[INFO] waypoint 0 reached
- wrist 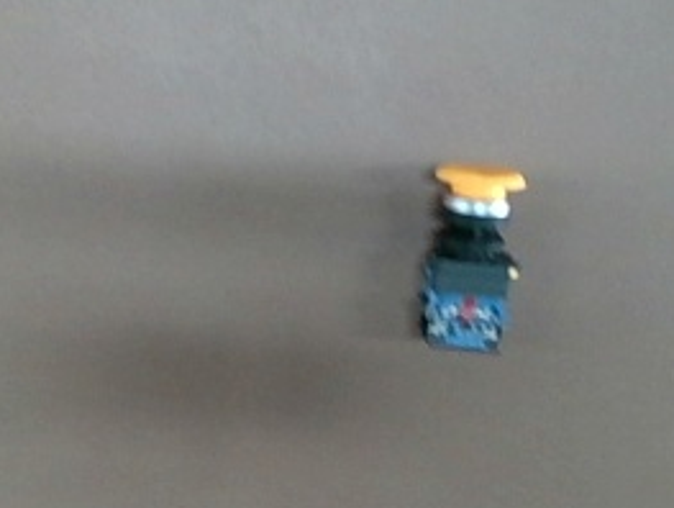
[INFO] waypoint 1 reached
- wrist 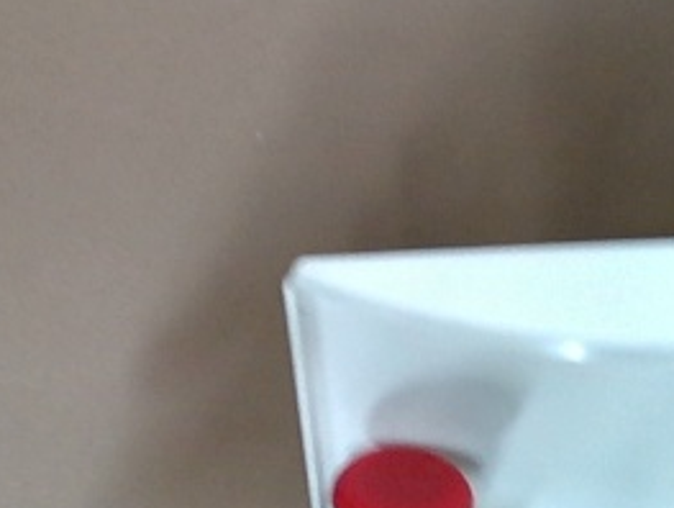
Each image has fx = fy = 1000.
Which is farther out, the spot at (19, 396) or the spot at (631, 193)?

The spot at (19, 396).

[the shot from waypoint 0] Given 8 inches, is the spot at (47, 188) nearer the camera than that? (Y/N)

N.

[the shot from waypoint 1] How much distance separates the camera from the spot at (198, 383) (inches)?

18.2 inches.

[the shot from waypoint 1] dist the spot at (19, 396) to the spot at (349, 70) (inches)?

9.0 inches.

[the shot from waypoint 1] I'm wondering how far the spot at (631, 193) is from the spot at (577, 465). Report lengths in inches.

6.9 inches.

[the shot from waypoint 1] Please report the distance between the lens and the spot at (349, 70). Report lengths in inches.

15.5 inches.

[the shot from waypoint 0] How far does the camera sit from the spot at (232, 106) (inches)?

17.8 inches.

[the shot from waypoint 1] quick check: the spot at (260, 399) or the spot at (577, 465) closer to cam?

The spot at (577, 465).

